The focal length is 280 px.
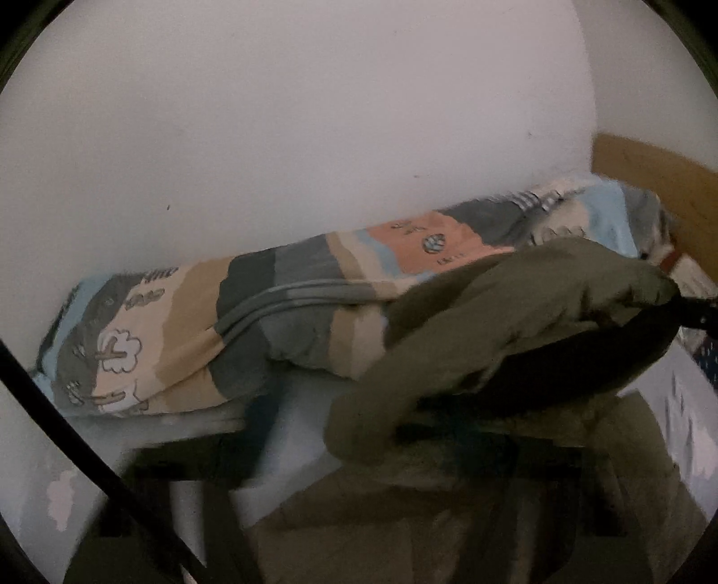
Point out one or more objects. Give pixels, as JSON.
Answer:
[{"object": "cable", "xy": [80, 451]}, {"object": "wooden headboard", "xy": [664, 197]}]

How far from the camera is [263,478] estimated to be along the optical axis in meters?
0.282

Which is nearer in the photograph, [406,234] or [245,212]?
[406,234]

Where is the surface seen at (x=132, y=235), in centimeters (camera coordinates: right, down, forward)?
(-72.0, -20.6, 64.7)

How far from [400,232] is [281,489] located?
505mm

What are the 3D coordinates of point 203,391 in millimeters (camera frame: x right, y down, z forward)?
(-232, 138, 352)

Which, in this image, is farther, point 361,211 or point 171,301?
point 361,211

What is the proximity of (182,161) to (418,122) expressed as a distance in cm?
66.9

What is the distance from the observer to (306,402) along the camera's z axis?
0.388m

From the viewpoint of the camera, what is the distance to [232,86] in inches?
19.90

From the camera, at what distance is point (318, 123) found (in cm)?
61.1

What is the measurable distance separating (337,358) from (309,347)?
4.1 cm

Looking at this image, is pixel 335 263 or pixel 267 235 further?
pixel 267 235

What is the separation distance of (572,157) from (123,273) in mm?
1718

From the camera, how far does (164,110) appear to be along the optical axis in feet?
1.594

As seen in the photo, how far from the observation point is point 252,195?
68.2cm

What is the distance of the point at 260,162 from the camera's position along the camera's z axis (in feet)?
2.099

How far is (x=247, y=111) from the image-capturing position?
0.556 meters
